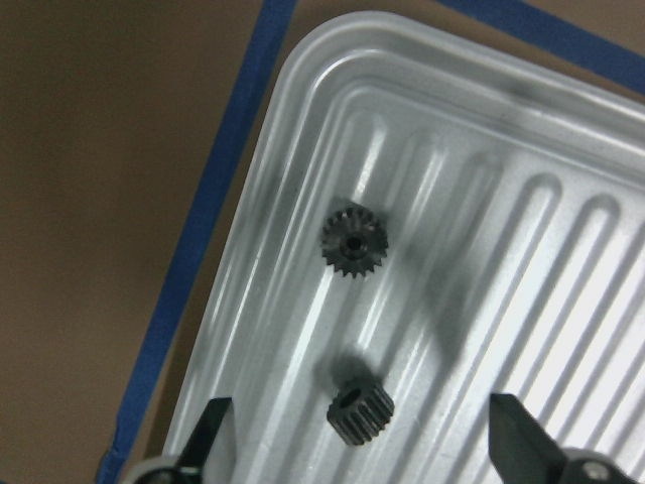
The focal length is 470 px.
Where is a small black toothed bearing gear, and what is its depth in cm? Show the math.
Pixel: (361, 408)
Opposite edges: (337, 433), (382, 388)
Apparent size = sqrt((382 - 337)^2 + (433 - 388)^2) = 64 px
True size ≈ 2.1 cm
Depth = focal length * true size / apparent size = 470 * 2.1 / 64 = 15.4 cm
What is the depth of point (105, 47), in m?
0.15
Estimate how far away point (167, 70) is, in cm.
15.1
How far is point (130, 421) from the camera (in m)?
0.18
